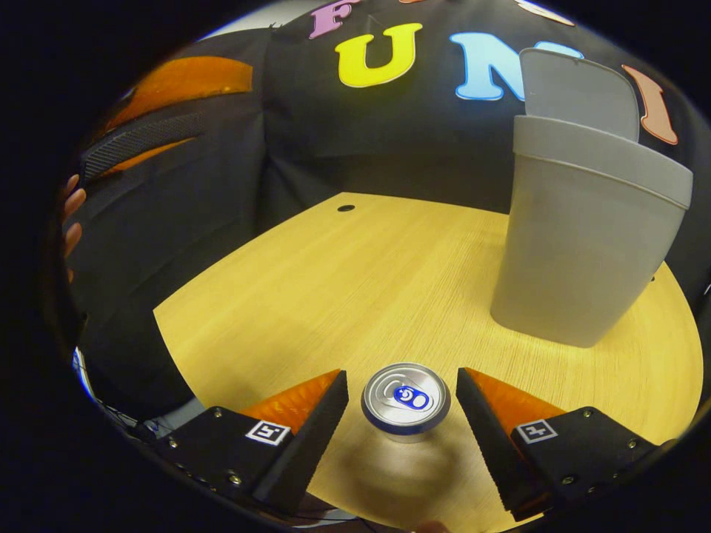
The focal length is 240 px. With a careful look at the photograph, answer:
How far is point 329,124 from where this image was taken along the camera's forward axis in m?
0.675

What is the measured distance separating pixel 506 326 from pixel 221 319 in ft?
1.565

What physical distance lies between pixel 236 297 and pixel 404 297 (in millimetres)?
326

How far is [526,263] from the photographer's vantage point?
0.206m

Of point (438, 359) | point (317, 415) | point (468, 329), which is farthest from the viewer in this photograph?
point (468, 329)

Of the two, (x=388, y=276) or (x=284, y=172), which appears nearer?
(x=388, y=276)

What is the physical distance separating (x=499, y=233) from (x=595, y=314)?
35.4cm

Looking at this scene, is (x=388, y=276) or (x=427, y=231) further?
(x=427, y=231)

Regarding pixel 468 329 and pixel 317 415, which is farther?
pixel 468 329

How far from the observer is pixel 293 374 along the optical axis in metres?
0.270

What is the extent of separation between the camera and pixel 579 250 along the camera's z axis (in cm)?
15.2

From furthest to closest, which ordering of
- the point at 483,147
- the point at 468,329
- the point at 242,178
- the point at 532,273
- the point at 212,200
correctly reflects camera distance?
the point at 212,200, the point at 242,178, the point at 483,147, the point at 468,329, the point at 532,273

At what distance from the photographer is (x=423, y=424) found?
4.40 inches

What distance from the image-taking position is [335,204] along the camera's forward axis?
76.5 cm

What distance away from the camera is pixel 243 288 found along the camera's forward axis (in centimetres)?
45.3

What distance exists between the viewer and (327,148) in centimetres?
73.9

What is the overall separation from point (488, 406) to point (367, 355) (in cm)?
21.1

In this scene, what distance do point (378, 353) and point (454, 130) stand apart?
62.8cm

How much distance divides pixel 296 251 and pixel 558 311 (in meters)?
0.521

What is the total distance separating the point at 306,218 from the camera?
0.702m

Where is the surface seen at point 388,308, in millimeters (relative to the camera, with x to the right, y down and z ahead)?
(49, 72, 348)

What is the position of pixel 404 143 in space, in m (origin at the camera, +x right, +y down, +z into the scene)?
(0.126, -0.423, 0.611)

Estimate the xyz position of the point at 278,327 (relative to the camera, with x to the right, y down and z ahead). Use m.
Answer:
(-0.124, 0.105, 0.347)
